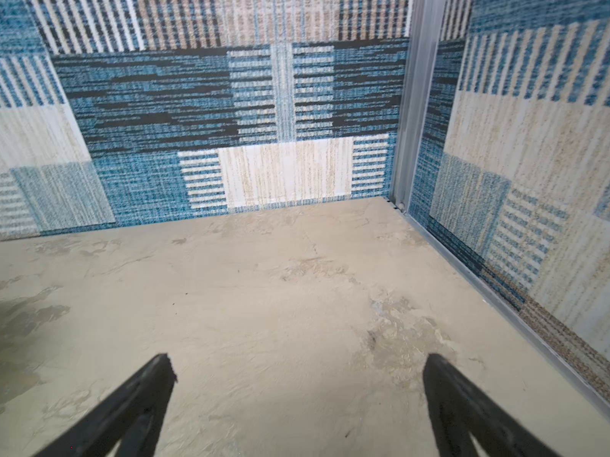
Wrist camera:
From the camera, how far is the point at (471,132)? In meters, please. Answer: 0.369m.
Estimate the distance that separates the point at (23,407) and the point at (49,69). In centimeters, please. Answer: 41.9cm.
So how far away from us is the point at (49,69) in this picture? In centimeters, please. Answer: 36.6cm.
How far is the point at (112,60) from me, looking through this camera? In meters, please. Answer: 0.375m.
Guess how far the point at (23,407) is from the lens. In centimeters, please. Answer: 20.6cm.
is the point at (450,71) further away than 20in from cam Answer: No.
